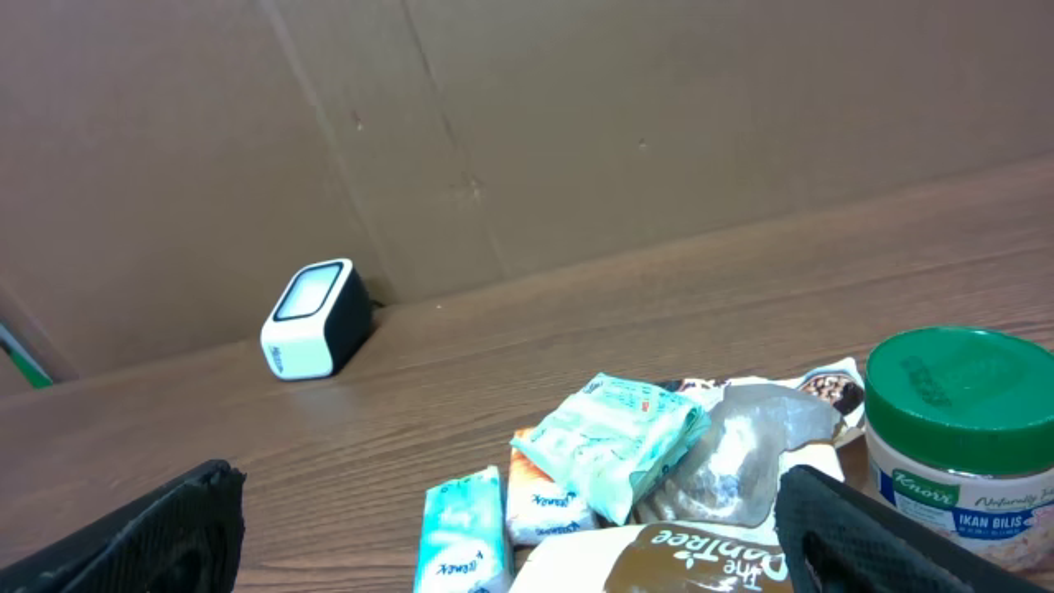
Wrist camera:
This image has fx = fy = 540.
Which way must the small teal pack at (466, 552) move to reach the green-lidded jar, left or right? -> right
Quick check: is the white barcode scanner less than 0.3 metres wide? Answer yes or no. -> yes
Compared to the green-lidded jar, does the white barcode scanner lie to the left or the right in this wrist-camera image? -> left
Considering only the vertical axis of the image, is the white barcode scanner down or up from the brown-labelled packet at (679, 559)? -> up
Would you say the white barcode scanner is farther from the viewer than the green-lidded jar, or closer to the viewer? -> farther
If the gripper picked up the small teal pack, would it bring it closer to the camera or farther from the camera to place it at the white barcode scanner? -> farther
